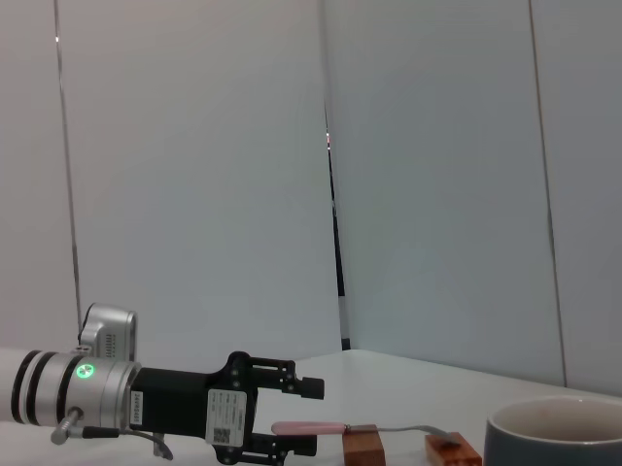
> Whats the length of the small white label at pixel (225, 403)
~3.7 cm
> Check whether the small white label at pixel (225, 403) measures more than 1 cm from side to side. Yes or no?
Yes
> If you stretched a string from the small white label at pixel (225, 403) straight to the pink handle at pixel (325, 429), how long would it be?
~9.7 cm
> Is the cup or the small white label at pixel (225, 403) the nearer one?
The cup
